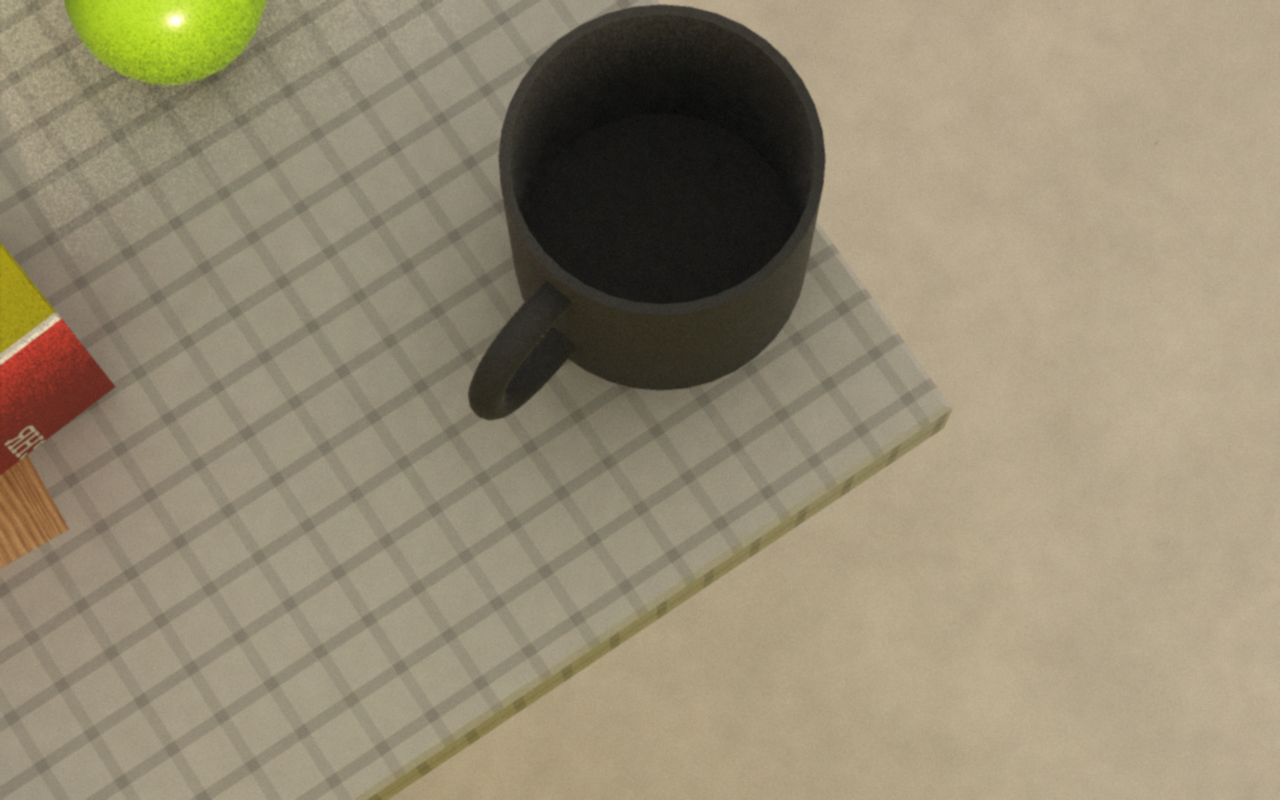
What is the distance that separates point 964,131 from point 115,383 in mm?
863

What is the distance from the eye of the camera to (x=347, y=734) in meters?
0.773

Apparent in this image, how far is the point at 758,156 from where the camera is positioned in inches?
31.90

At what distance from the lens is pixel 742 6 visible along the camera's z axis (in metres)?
1.593

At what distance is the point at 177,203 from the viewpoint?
2.663 ft

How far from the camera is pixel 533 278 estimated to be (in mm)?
748

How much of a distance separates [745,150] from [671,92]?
31 millimetres

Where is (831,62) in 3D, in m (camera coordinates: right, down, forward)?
(0.113, -0.199, 1.585)

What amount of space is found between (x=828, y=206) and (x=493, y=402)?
0.846 m

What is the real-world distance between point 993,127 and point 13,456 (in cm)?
89.9

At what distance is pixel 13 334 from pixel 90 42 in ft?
0.359

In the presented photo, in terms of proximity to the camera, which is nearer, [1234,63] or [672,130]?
[672,130]

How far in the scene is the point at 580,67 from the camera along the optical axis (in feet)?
2.483

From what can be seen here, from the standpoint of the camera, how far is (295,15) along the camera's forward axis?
0.826 metres

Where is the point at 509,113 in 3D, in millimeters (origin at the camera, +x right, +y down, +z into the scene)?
(-36, -78, 730)

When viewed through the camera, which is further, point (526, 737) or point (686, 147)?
point (526, 737)

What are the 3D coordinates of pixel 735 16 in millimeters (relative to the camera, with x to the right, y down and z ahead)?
(57, -227, 1592)

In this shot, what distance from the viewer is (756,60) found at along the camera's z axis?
2.443ft

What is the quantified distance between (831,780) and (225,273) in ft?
2.486

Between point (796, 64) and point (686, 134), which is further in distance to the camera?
point (796, 64)

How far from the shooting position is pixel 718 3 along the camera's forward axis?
5.229ft
